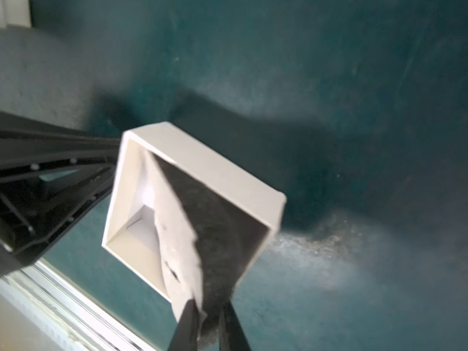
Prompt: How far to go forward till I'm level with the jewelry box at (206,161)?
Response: 38 millimetres.

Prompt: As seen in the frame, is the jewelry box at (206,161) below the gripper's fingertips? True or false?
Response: False.

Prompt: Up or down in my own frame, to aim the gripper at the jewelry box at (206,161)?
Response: Up.

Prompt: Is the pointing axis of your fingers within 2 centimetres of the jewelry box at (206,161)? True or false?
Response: False.

